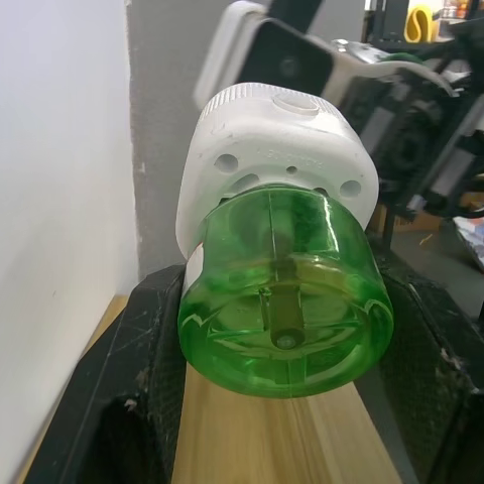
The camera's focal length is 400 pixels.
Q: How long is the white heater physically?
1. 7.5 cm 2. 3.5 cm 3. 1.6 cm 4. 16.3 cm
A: 1
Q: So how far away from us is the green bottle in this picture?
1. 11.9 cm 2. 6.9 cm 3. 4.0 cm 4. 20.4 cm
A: 2
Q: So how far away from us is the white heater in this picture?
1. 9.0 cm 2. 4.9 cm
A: 1
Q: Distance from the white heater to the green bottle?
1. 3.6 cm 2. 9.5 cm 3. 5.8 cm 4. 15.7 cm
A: 1
